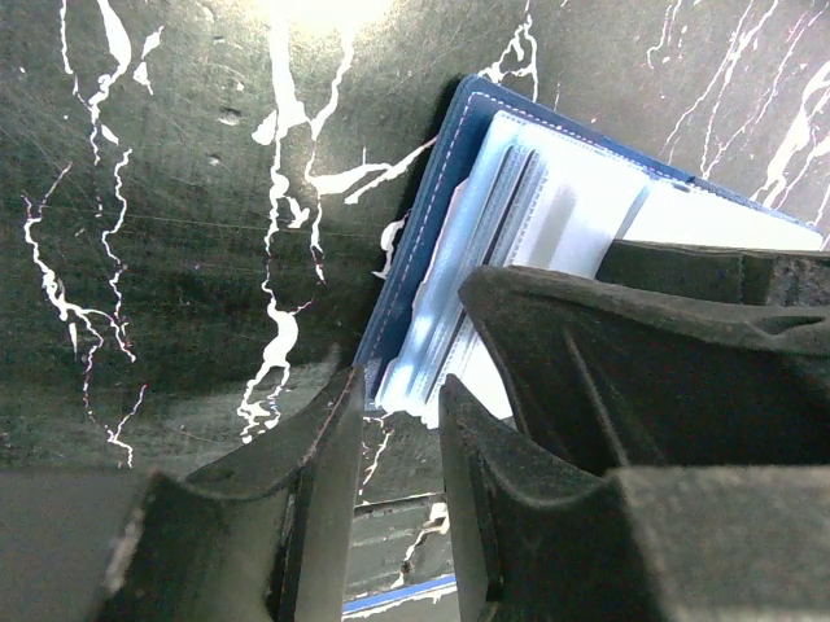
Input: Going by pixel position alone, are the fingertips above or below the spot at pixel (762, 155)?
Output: below
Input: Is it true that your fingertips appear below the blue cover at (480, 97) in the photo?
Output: yes
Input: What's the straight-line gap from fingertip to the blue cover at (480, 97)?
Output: 0.080 metres
